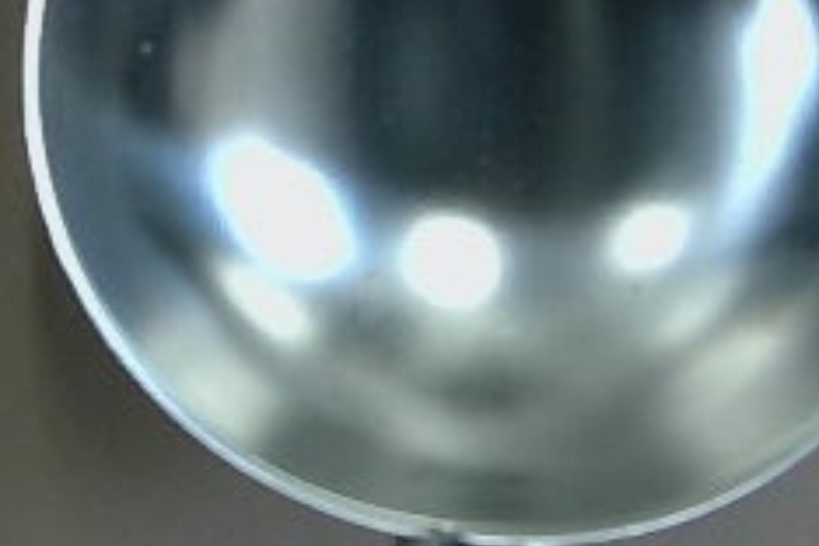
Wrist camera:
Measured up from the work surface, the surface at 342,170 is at 26 millimetres.
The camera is 214 millimetres above the work surface.
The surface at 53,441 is 0 millimetres above the work surface.
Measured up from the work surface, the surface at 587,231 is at 26 millimetres.
